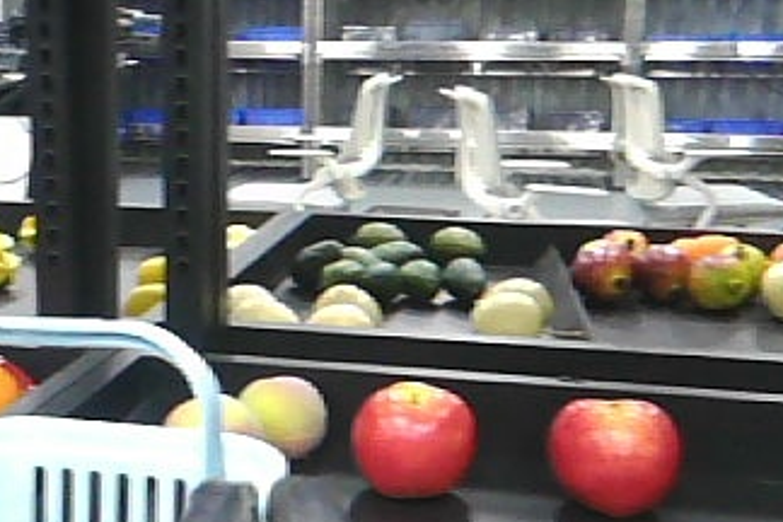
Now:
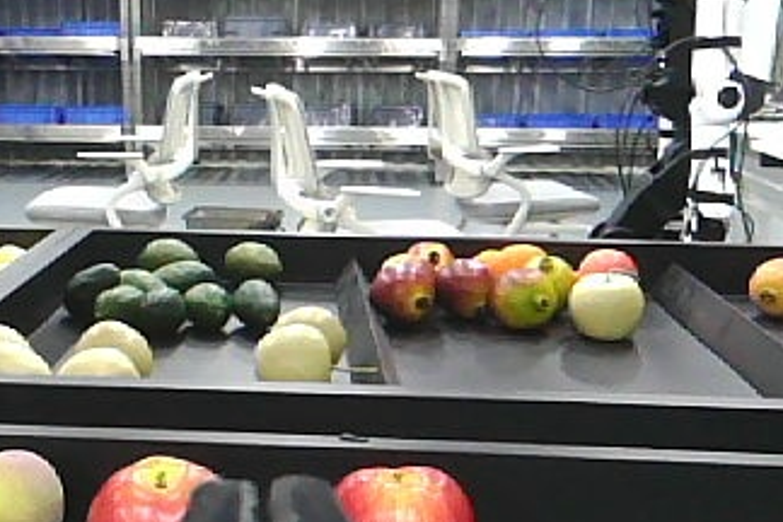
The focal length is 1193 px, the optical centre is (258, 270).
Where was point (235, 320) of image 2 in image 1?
[445, 293]
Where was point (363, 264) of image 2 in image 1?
[561, 249]
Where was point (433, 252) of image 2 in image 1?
[630, 239]
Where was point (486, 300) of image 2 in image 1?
[682, 283]
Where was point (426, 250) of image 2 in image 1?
[622, 237]
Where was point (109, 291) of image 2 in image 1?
[334, 264]
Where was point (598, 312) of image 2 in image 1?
out of view
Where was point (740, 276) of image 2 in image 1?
out of view
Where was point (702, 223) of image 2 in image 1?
out of view
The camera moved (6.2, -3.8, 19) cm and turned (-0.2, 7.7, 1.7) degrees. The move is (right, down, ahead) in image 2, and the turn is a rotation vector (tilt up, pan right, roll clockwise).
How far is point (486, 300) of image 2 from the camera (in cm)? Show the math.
Match in image 1: (682, 283)
Lens distortion: small
Corrected for the turn = (682, 283) rotated by (0.2, -7.7, -1.7) degrees = (509, 269)
Shift in y = 269 - 300 = -31 px
Pixels from centre = 269 - 270 = -1 px
Depth = (focal length · move down - pixels from centre · move ahead) / shift = (1193 · (-3.8) - (-1) · 19) / (-31) = (-4533.4 - (-19)) / (-31) = -4514.4 / (-31) = 145.6 cm
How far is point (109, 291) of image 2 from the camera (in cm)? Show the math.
Match in image 1: (334, 264)
Lens distortion: small
Corrected for the turn = (334, 264) rotated by (0.2, -7.7, -1.7) degrees = (173, 260)
Shift in x = 173 - 109 = 64 px
Pixels from centre = 173 - 258 = -85 px
Depth = (focal length · move right - pixels from centre · move ahead) / shift = (1193 · 6.2 - (-85) · 19) / 64 = (7396.6 - (-1615)) / 64 = 9011.6 / 64 = 140.8 cm
